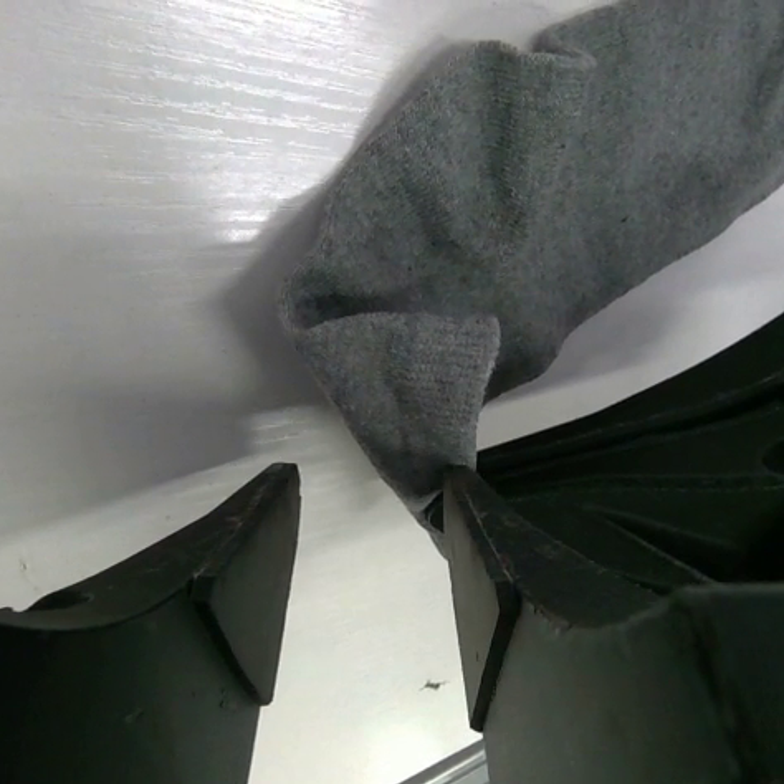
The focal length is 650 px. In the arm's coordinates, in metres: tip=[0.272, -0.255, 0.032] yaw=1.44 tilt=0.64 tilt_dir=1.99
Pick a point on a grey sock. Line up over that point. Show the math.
Grey sock: at (543, 177)
Going straight down, the gripper lands at: (323, 428)
Error right in the picture ≈ 0.053 m
Error up in the picture ≈ 0.058 m
Picture right, in the arm's axes = (cos(yaw), sin(yaw)) = (cos(1.44), sin(1.44)) = (0.130, 0.991)
Picture up, in the arm's axes = (-sin(yaw), cos(yaw)) = (-0.991, 0.130)
Move = error right × picture right + error up × picture up = 0.053 × (0.130, 0.991) + 0.058 × (-0.991, 0.130) = (-0.051, 0.060) m
New position = tip + move = (0.272, -0.255) + (-0.051, 0.060) = (0.221, -0.195) m
Distance to move = √((-0.051)² + 0.060²) = 0.079 m
Already lined up (within 0.02 m)? 0.079 ≥ 0.02, so no
